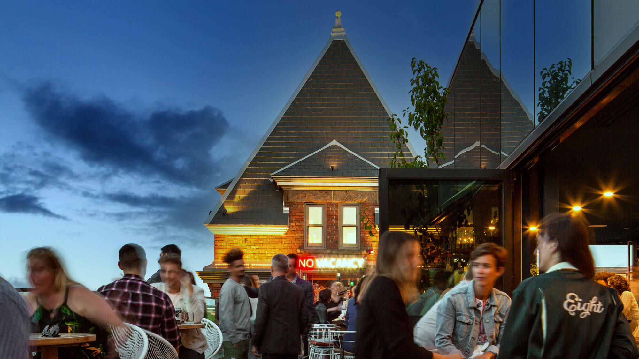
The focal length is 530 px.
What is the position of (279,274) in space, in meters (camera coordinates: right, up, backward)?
(-0.48, -1.13, -6.27)

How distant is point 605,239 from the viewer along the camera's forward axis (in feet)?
50.8

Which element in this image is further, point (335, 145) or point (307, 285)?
point (335, 145)

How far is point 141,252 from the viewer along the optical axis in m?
4.41

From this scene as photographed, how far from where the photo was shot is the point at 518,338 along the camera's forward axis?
8.78ft

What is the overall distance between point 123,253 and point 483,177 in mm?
4711

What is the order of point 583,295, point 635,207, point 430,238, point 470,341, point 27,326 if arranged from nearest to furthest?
point 27,326
point 583,295
point 470,341
point 430,238
point 635,207

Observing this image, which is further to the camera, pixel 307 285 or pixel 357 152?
pixel 357 152

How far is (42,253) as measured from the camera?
349 cm

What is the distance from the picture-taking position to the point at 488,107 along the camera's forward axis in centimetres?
812

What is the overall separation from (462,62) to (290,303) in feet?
21.6

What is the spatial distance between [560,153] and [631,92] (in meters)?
2.21

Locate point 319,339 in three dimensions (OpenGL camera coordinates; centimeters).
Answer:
(0, -287, -946)

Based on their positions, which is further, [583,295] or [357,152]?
[357,152]

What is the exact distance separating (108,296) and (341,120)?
15767 millimetres

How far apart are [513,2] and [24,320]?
21.4 feet

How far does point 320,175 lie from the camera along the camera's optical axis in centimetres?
1783

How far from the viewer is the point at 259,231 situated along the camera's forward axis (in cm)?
1792

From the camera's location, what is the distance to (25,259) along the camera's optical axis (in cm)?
348

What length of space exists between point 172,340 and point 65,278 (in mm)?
1314

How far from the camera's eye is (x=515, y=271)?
6.92 meters

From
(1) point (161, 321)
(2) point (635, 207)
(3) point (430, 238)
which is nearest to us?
(1) point (161, 321)

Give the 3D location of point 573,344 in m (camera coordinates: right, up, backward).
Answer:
(1.24, -0.81, -2.58)
